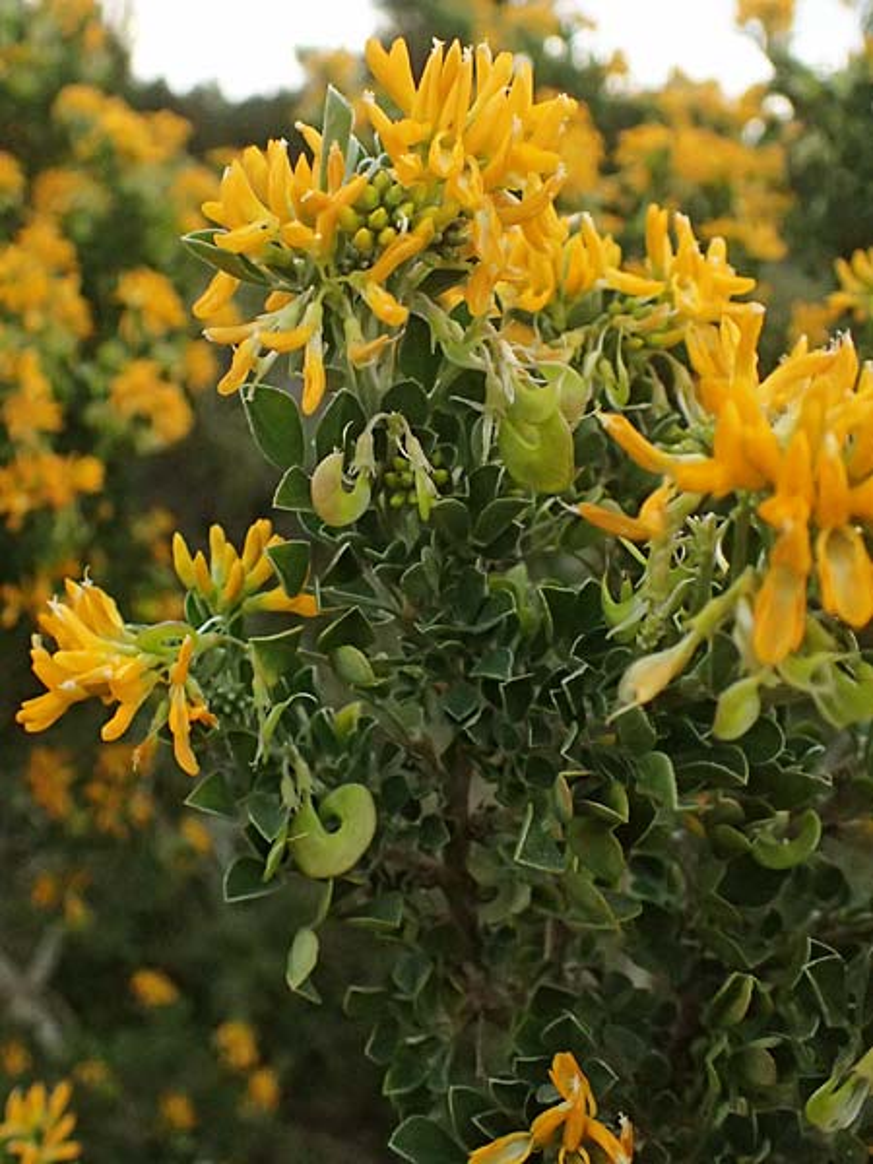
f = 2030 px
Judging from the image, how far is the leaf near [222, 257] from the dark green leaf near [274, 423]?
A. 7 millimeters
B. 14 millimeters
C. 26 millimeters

C

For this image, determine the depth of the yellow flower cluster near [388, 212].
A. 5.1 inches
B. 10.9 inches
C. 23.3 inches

B

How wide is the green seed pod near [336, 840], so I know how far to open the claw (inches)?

0.4 inches

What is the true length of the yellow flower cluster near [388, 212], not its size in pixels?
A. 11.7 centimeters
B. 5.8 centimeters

B

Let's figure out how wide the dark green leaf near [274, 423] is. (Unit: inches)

0.3 inches

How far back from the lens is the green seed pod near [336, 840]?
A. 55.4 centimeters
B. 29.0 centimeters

B

